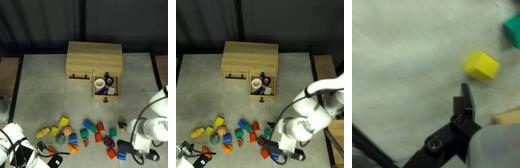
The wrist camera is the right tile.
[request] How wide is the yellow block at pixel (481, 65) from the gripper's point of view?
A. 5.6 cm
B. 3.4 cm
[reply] A.
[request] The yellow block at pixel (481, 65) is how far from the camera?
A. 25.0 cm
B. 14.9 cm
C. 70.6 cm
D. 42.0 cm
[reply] A.
